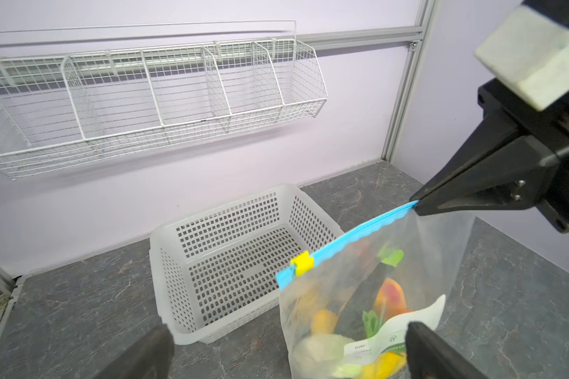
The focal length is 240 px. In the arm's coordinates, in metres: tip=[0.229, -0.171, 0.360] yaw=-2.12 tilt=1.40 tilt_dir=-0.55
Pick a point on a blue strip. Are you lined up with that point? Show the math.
Blue strip: pixel (371, 226)
Going straight down, the gripper lands: below the picture
Offset right in the picture ~ 0.067 m
Offset up in the picture ~ 0.084 m
Picture right, in the arm's axes = (cos(yaw), sin(yaw)) = (cos(-2.12), sin(-2.12)) = (-0.522, -0.853)
Picture up, in the arm's axes = (-sin(yaw), cos(yaw)) = (0.853, -0.522)
Move = offset right * picture right + offset up * picture up = 0.067 * (-0.522, -0.853) + 0.084 * (0.853, -0.522) = (0.037, -0.101) m
New position = tip + move = (0.229, -0.171) + (0.037, -0.101) = (0.266, -0.272) m
Length of the move = sqrt(0.037**2 + (-0.101)**2) = 0.108 m
Lined up (within 0.02 m)? 0.108 >= 0.02, so no
